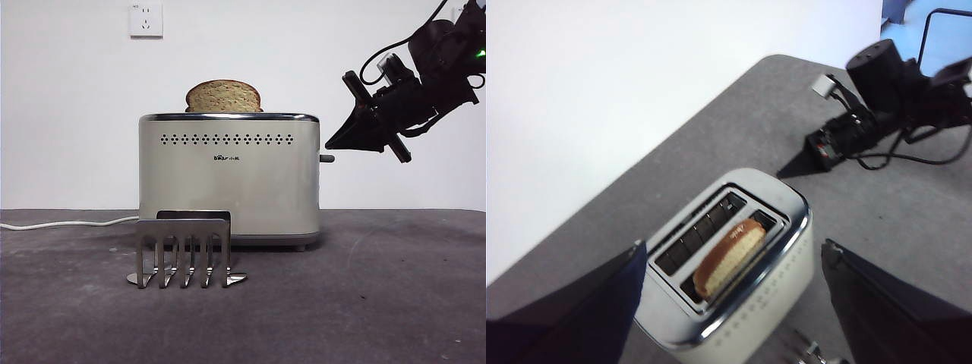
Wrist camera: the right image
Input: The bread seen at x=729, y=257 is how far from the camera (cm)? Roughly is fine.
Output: 38 cm
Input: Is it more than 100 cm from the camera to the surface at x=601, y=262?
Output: nope
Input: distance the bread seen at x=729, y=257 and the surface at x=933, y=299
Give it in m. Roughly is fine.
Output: 0.30 m
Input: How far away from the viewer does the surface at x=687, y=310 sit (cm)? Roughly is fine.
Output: 38 cm
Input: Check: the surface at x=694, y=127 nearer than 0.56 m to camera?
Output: nope
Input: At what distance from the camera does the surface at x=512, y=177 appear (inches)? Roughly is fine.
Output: 25 in
